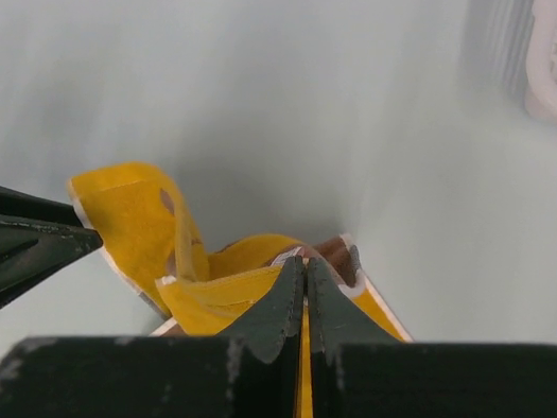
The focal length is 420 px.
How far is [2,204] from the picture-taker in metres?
0.283

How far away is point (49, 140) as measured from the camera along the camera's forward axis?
42.6 centimetres

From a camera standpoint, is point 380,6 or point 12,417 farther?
point 380,6

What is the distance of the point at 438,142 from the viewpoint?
14.78 inches

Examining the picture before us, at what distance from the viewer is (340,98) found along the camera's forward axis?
1.290 ft

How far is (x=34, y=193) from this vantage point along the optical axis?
1.383ft

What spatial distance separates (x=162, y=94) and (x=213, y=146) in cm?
7.3

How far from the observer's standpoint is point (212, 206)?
0.395 m

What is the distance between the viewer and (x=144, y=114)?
0.417 metres

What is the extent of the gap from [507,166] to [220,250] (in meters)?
0.265

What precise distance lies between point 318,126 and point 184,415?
370mm

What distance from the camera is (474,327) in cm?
34.9

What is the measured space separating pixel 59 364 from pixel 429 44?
41.7cm

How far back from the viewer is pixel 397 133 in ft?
1.252

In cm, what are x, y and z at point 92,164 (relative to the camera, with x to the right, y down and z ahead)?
(-17.7, -4.2, 41.7)

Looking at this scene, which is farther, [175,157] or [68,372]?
[175,157]

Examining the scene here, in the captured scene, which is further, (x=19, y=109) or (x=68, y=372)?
(x=19, y=109)

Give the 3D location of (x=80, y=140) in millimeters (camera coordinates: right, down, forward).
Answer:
(-190, -66, 422)

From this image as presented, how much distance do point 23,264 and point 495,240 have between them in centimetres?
35.6

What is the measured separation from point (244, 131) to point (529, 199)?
0.263m

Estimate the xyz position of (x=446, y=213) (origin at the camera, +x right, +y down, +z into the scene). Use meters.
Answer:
(0.148, 0.004, 0.366)
